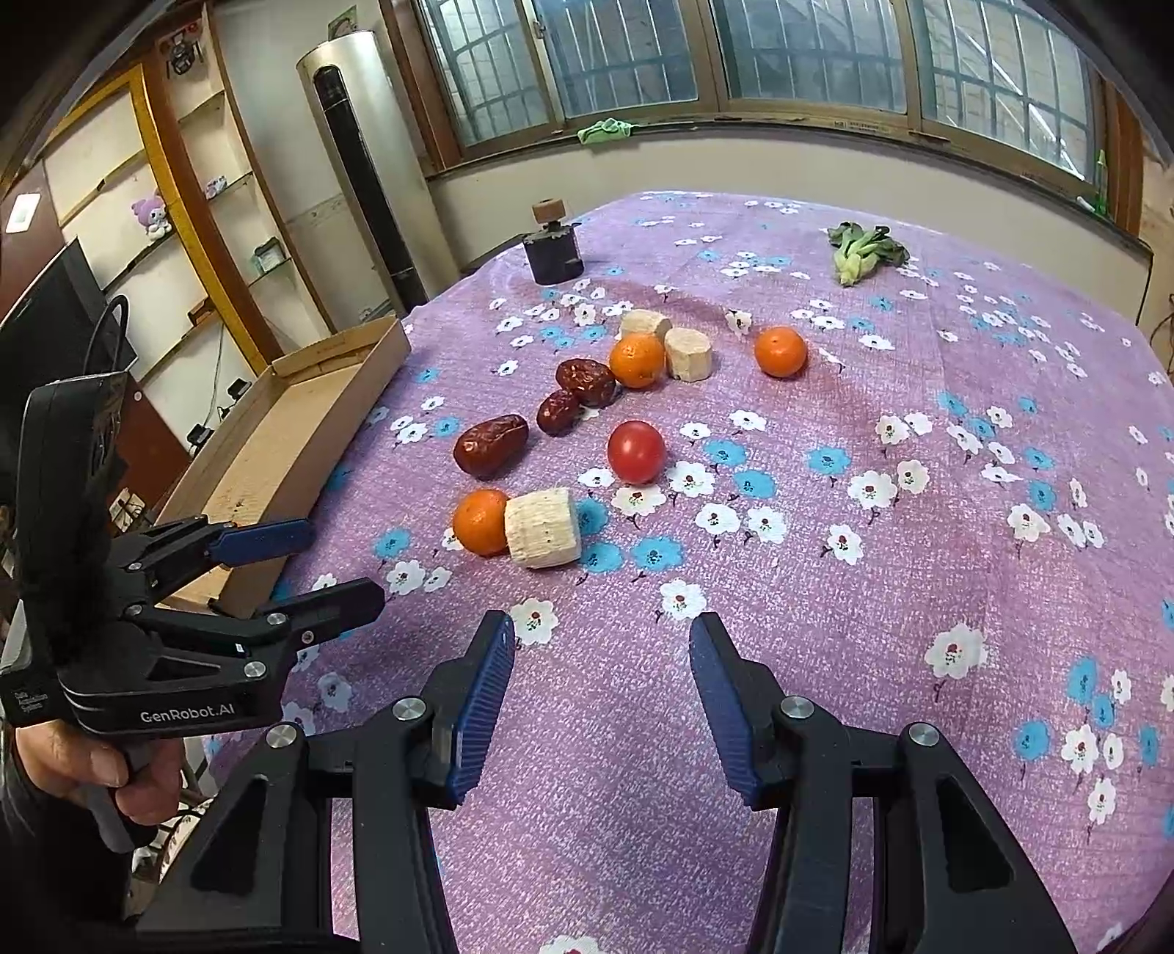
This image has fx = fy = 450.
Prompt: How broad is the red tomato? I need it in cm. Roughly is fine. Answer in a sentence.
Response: The real-world width of the red tomato is close to 3 cm.

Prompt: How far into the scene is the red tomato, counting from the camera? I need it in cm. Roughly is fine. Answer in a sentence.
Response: The photo places the red tomato at a depth of 22 cm.

